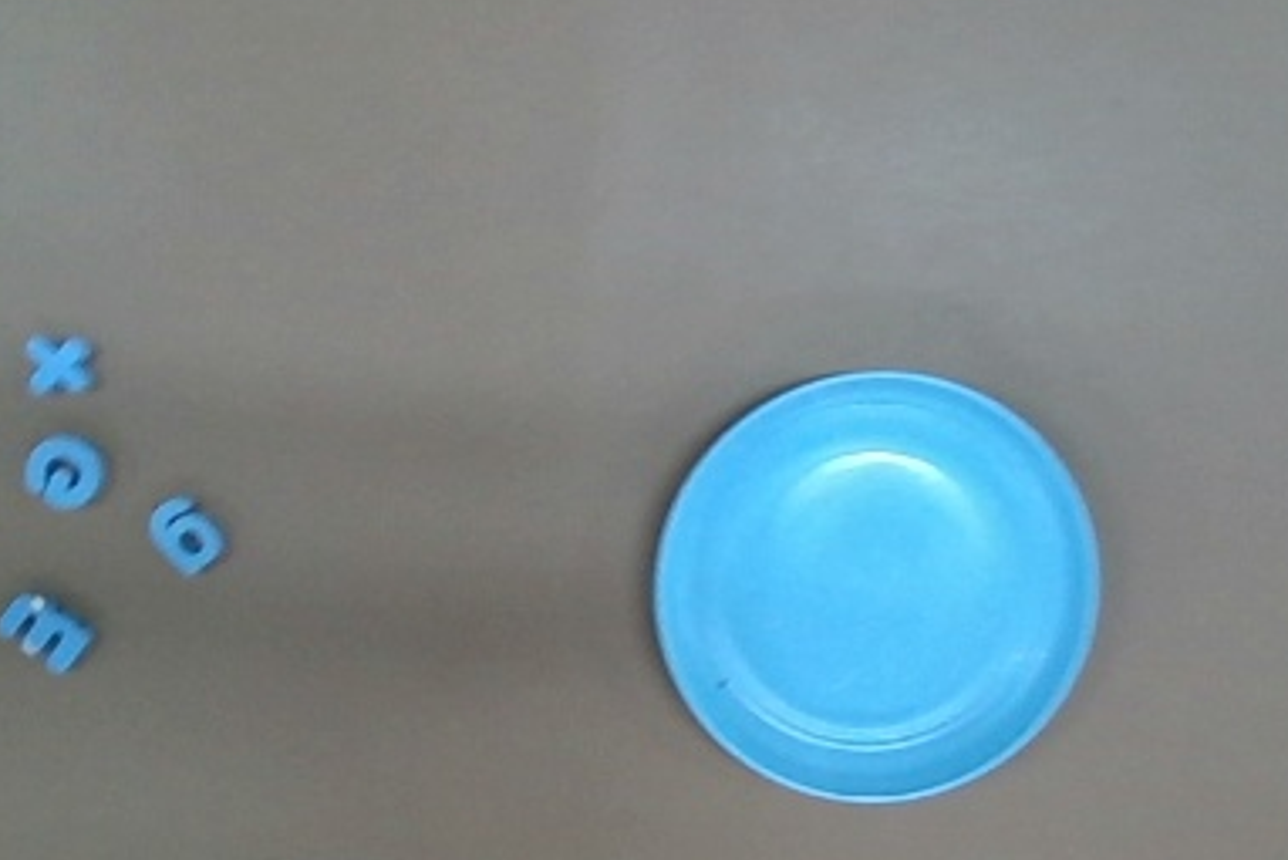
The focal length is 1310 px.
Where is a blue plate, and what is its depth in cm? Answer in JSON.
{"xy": [874, 561], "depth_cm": 60.3}
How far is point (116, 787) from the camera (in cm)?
60.9
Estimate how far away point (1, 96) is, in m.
0.560
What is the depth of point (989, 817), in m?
0.627
